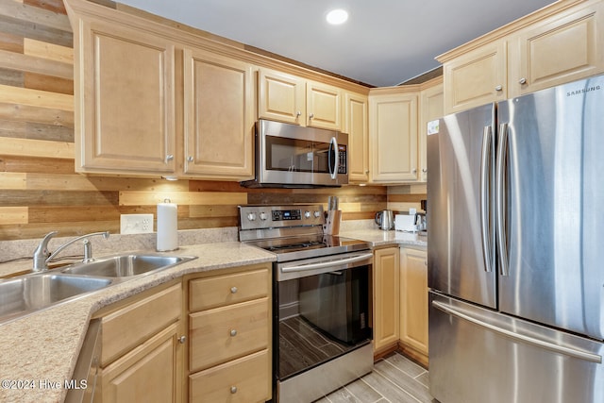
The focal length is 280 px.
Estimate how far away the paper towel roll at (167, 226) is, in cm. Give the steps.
Edges: (167, 201), (167, 251)
True size ≈ 30.7 cm
Size in pixels = 251 − 201 = 50 px
Depth = focal length × true size / size in pixels = 280 × 30.7 / 50 = 171.9 cm
